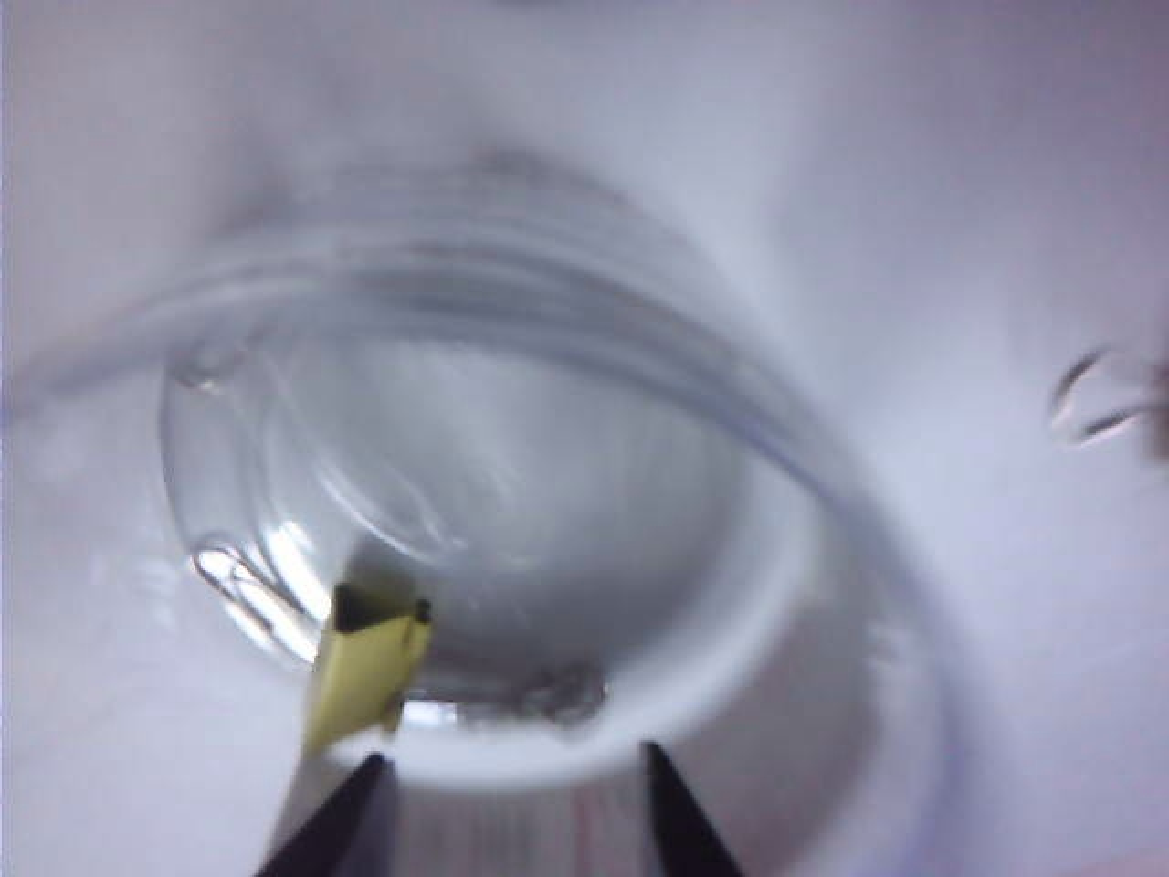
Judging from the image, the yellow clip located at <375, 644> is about 2 centimetres long.
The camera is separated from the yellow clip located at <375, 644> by 13 centimetres.
